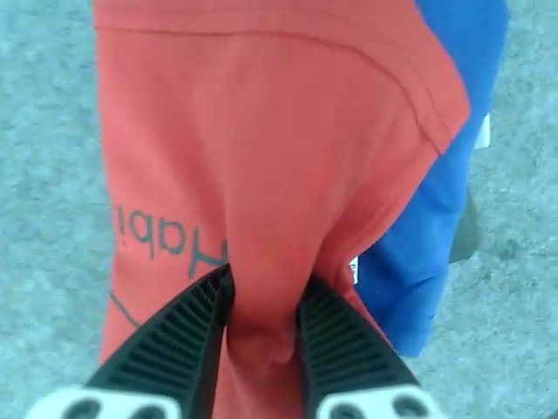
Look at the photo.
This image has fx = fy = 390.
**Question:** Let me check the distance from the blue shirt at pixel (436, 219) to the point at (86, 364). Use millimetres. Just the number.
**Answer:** 235

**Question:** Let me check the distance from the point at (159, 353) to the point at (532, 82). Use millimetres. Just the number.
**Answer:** 227

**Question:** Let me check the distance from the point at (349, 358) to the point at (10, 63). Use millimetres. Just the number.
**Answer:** 246

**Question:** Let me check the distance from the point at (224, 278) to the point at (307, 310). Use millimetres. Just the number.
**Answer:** 29

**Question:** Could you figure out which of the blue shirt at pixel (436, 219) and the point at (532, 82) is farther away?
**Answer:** point at (532, 82)

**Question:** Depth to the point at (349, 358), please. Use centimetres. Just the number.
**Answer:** 8.9

